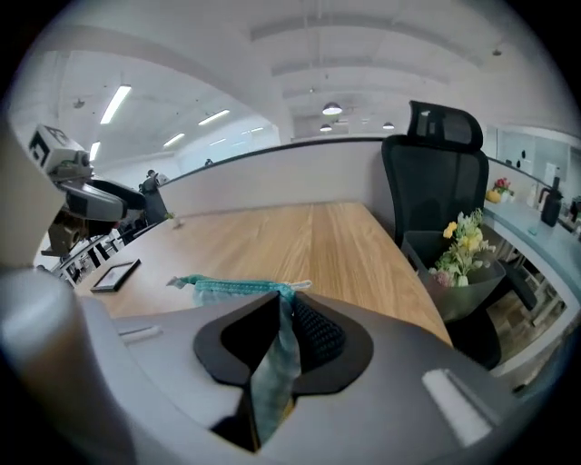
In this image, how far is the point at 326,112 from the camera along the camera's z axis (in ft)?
9.76

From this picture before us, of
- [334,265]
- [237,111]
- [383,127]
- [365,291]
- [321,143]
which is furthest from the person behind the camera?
[383,127]

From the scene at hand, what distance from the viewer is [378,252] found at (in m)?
0.25

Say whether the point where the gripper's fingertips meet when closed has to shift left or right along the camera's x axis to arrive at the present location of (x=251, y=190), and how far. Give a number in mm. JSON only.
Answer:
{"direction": "left", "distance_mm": 173}

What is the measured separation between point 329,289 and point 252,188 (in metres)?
0.57

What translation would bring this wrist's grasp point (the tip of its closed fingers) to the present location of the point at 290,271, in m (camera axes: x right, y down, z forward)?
(0.010, 0.030, 0.148)

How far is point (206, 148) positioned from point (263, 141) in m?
2.46

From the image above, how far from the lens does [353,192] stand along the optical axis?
1.833 feet

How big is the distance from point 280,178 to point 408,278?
563 mm

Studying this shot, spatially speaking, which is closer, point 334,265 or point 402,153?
point 334,265

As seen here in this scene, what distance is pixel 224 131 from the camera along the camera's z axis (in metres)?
4.28

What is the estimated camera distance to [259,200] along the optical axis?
0.65 meters

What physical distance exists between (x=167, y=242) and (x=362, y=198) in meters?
0.88

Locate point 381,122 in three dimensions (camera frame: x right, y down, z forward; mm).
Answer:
(4086, -4668, 4479)

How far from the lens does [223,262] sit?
1.011 feet

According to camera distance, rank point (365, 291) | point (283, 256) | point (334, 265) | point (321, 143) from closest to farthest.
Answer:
point (365, 291), point (334, 265), point (283, 256), point (321, 143)

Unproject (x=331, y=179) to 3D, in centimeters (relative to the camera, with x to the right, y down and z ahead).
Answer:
(18.1, -20.6, 55.4)

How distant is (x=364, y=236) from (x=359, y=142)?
0.41 metres

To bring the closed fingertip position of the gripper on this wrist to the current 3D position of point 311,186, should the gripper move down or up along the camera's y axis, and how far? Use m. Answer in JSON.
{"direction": "up", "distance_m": 0.233}

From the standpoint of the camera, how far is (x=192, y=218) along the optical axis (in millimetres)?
706

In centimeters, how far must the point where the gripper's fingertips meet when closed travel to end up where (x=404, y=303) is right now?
18.7

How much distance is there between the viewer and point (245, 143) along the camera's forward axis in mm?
4469

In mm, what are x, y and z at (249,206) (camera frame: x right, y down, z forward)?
(-203, -106, 674)

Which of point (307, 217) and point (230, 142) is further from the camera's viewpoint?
point (230, 142)

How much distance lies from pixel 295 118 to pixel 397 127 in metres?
4.67

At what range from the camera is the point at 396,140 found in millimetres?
369

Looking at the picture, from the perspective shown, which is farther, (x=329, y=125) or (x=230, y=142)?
(x=329, y=125)
